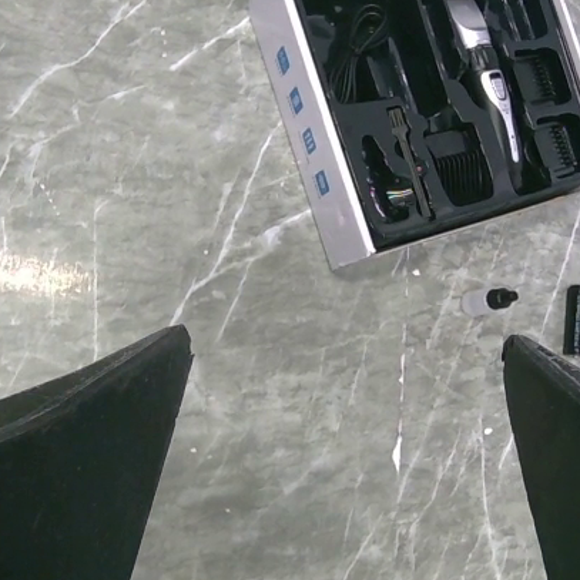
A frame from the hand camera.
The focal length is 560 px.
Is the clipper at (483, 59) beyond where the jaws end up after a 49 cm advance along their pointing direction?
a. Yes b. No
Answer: b.
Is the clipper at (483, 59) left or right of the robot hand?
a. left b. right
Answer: b.
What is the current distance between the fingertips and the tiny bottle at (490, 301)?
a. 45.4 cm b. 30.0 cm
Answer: b.
